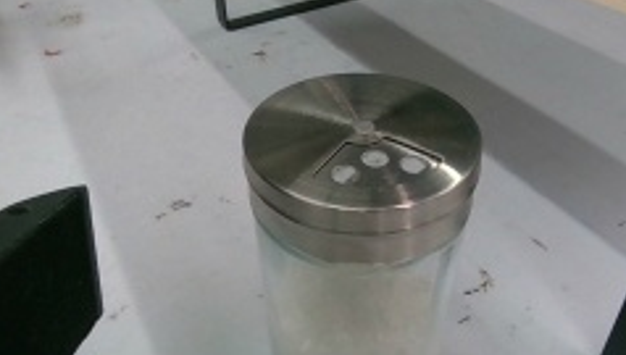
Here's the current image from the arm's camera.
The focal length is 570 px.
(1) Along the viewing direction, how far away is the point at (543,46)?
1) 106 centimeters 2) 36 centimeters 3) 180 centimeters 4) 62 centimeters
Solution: 2
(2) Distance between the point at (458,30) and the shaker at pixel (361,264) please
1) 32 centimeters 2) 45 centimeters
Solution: 1
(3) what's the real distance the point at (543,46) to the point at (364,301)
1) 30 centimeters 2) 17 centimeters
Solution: 1
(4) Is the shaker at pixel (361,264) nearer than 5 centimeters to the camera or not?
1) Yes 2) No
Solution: 2
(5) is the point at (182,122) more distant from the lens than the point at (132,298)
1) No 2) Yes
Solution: 2
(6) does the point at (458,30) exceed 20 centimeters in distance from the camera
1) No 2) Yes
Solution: 2
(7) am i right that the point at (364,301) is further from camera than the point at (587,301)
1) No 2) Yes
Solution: 1
